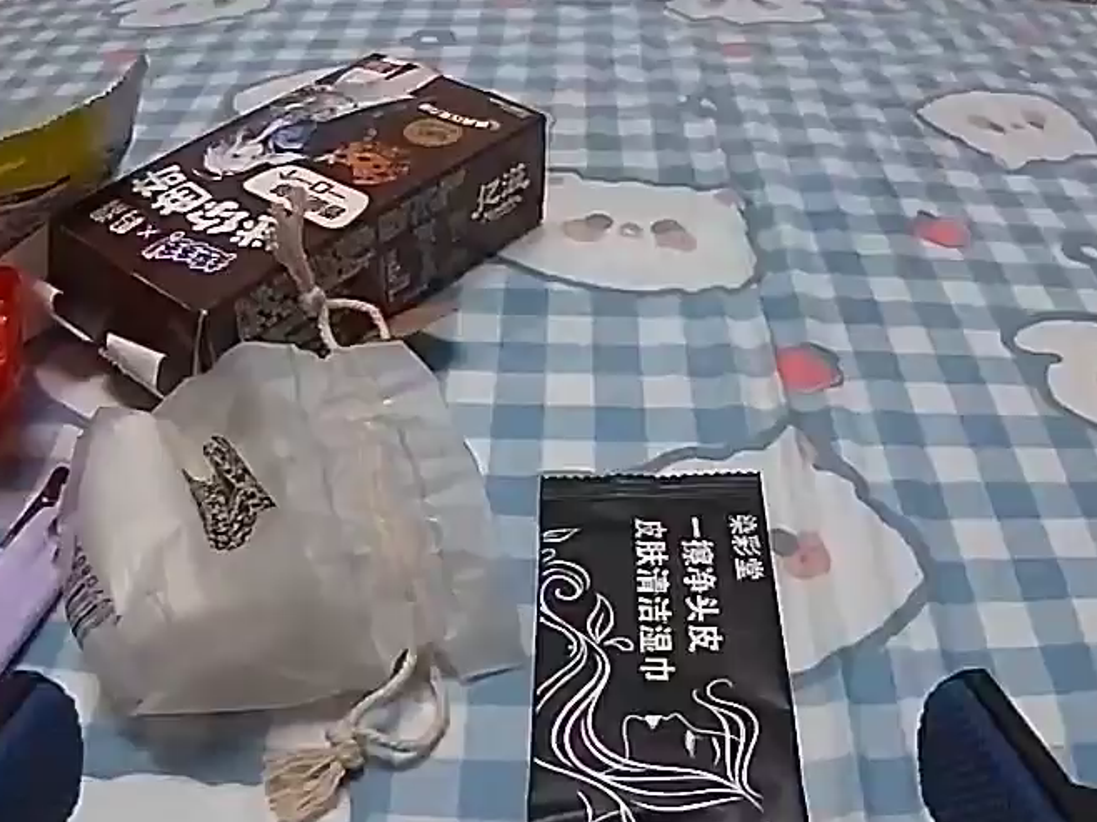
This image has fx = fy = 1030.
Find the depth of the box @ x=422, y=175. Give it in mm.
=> Maybe 319 mm.
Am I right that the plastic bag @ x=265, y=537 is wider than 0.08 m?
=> yes
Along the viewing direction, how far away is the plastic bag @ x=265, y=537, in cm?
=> That's 21.7 cm.
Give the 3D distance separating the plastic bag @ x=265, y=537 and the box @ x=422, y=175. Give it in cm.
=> Straight line: 14.5 cm.
